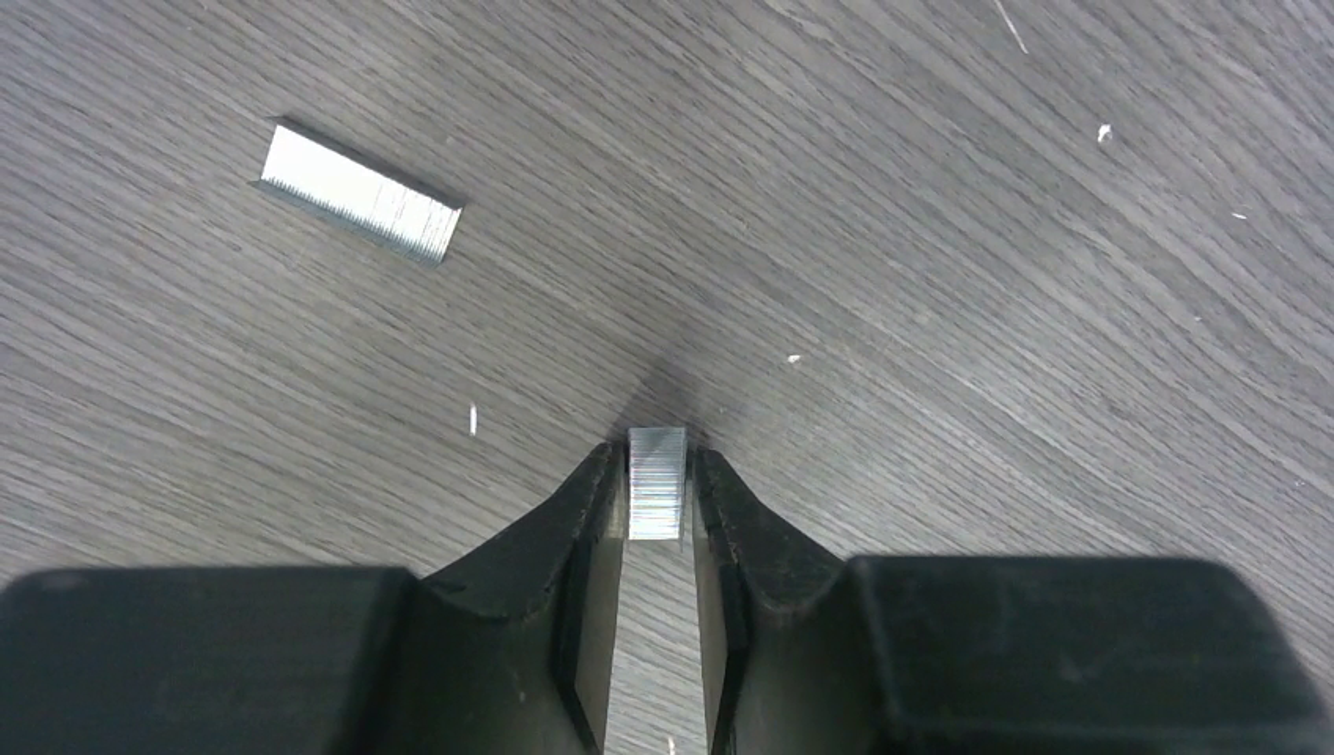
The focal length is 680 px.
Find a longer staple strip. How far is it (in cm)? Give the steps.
Location: (316, 176)
Opposite edges: (346, 220), (370, 169)
Size in pixels = √((370 − 346)² + (220 − 169)²) = 56 px
Actual size ≈ 1.1 cm
Depth = focal length × actual size ÷ size in pixels = 680 × 1.1 ÷ 56 = 13.4 cm
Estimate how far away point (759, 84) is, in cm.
12.3
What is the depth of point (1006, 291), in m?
0.14
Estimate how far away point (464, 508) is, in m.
0.15
